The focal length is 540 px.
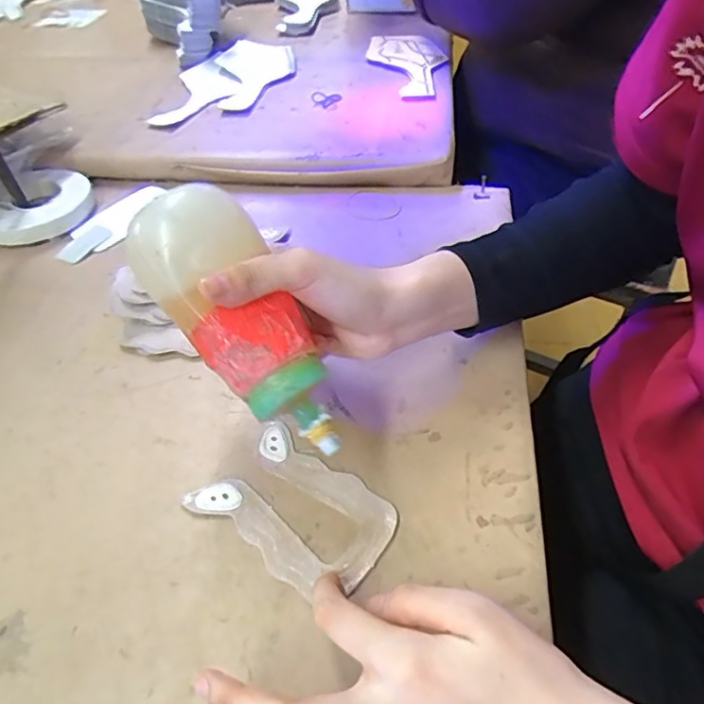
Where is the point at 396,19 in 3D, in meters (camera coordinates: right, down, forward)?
(0.063, -0.473, 0.773)

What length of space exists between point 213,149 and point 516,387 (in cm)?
38.4

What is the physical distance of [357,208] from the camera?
1.706 ft

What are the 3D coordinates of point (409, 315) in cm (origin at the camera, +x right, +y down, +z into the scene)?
(3.4, -2.1, 31.9)

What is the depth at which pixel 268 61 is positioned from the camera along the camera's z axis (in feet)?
2.234

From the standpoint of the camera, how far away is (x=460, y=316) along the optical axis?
0.344 metres

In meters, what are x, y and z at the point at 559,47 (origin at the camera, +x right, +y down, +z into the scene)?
(0.220, -0.323, 0.577)

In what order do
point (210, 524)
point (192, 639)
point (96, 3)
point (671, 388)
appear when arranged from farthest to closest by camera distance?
point (96, 3) → point (671, 388) → point (210, 524) → point (192, 639)

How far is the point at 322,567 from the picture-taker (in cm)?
29.6

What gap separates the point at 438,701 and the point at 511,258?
248 millimetres

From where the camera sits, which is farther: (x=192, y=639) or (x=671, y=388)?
(x=671, y=388)

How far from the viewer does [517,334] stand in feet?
1.291

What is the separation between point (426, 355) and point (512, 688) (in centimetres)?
22.0

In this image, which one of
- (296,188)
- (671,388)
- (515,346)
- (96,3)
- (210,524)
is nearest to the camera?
(210,524)

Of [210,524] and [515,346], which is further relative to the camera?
[515,346]

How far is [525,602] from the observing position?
0.280 metres

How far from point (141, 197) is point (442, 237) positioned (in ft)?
1.009

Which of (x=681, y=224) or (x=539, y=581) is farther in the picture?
(x=681, y=224)

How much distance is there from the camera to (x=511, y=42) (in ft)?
1.824

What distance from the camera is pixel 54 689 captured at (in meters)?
0.267

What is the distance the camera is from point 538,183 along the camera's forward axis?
644 millimetres

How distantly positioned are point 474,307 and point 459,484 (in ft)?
0.361

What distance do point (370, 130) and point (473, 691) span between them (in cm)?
48.4
